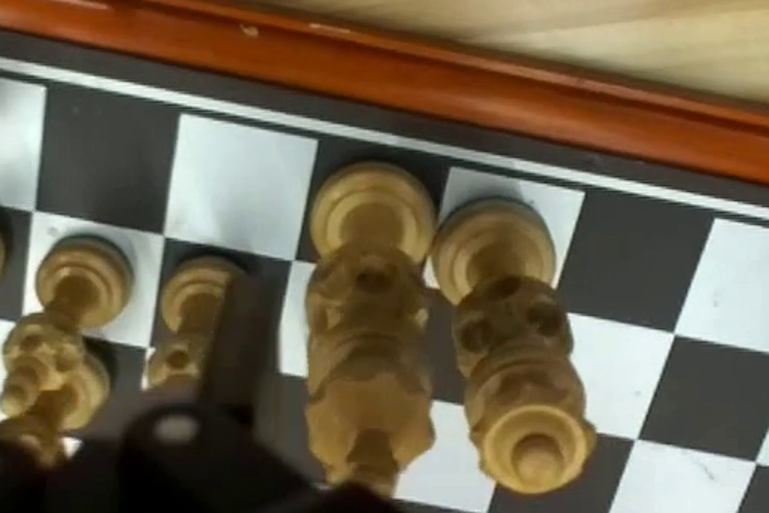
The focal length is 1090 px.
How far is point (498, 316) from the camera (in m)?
0.266
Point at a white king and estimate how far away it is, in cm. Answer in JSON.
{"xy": [368, 321], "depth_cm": 24.7}
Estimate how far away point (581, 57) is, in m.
0.321
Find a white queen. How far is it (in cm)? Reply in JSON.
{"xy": [529, 351], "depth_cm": 24.8}
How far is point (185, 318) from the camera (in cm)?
31.3
